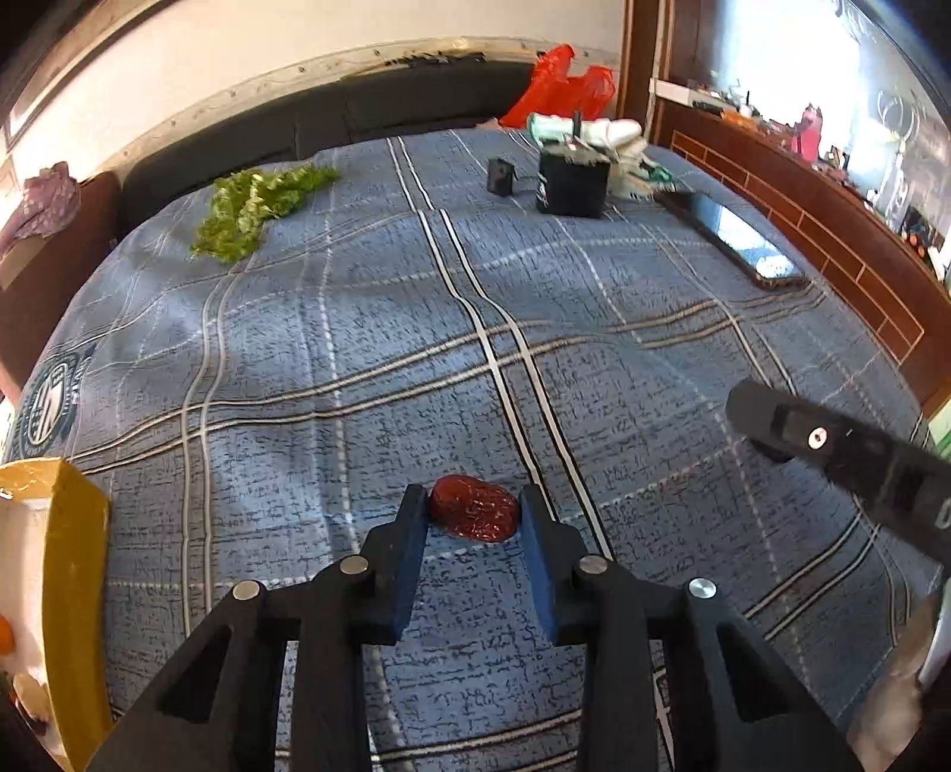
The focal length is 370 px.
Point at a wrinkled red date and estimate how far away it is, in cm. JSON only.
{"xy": [473, 515], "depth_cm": 11.1}
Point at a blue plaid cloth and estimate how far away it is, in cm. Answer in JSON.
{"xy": [387, 333], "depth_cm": 16.8}
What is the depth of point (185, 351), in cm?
17.2
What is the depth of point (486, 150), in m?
0.353
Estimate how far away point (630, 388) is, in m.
0.148
